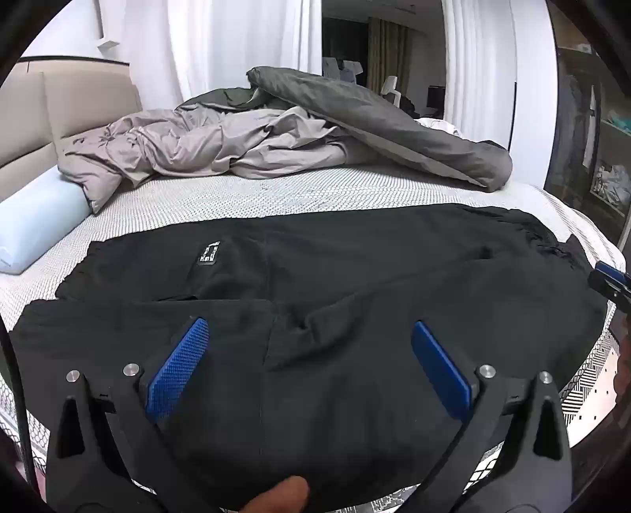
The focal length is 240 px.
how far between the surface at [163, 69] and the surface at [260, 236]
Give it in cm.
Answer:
234.1
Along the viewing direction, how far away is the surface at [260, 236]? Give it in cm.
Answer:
37.2
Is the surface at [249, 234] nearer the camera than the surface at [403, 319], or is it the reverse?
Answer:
surface at [403, 319]
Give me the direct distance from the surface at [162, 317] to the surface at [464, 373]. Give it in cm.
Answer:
24.3
